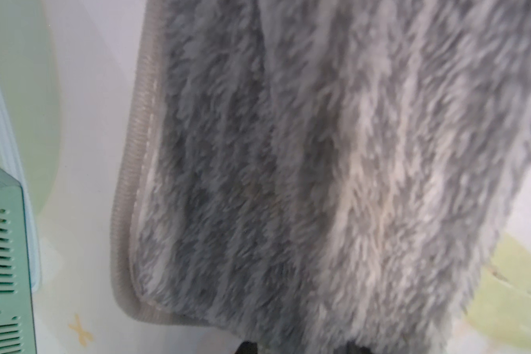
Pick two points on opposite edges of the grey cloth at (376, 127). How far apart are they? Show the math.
True span ≈ 12.0 cm
Edge pixels: (146, 23), (516, 191)
Apparent span = sqrt((516 - 146)^2 + (191 - 23)^2) = 406 px
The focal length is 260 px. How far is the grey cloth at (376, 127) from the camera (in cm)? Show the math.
Distance = focal length * true span / apparent span = 260 * 12.0 / 406 = 7.7 cm
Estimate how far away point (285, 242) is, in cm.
8.9
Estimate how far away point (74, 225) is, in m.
0.138
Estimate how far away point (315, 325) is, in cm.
9.0
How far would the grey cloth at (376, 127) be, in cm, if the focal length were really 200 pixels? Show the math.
Distance = focal length * true span / apparent span = 200 * 12.0 / 406 = 5.9 cm
